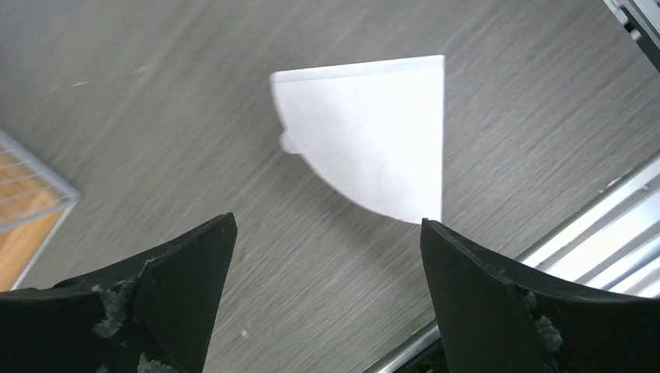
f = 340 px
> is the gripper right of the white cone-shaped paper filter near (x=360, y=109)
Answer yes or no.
No
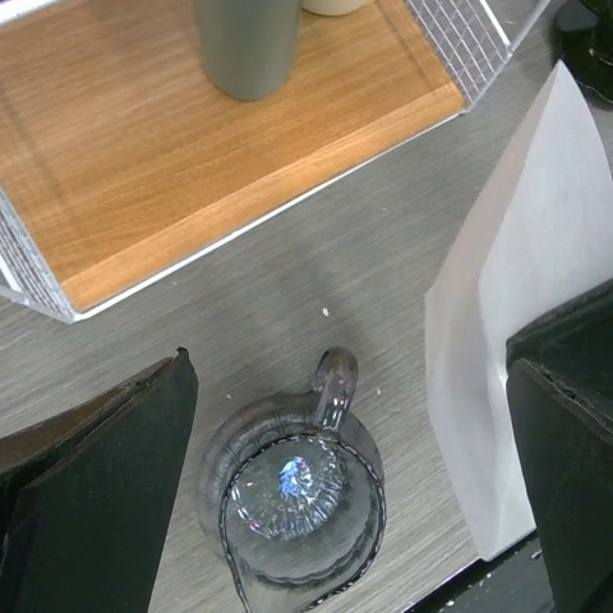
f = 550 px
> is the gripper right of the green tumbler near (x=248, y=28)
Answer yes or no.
Yes
